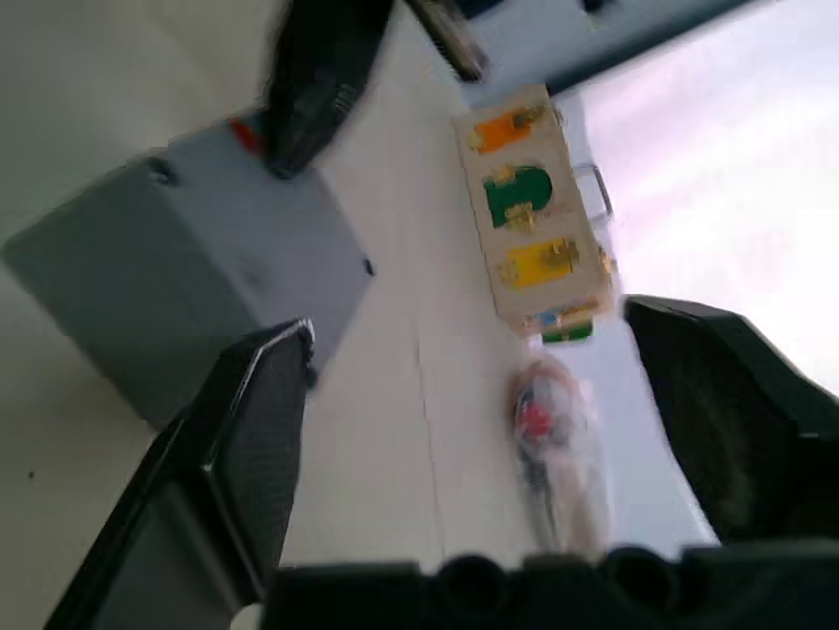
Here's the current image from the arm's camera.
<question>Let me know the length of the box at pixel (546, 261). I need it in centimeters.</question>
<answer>approx. 27.2 cm</answer>
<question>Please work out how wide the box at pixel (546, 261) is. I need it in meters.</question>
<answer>approx. 0.115 m</answer>
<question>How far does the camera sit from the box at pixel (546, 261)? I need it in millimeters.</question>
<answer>approx. 537 mm</answer>
